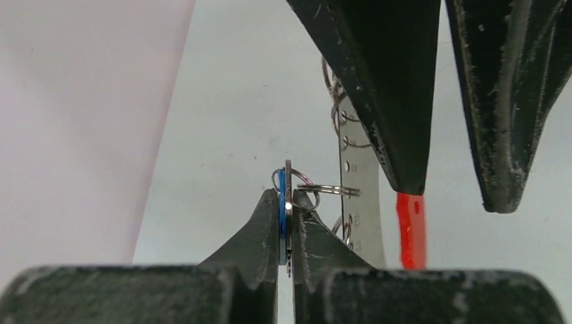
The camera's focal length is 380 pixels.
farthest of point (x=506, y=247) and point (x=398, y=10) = point (x=506, y=247)
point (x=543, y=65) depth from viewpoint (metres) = 0.09
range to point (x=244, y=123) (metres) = 0.56
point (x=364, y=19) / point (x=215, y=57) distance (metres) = 0.57
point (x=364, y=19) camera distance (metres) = 0.10
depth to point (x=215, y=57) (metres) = 0.63
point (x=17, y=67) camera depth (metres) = 0.52
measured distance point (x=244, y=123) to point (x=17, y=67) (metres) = 0.32
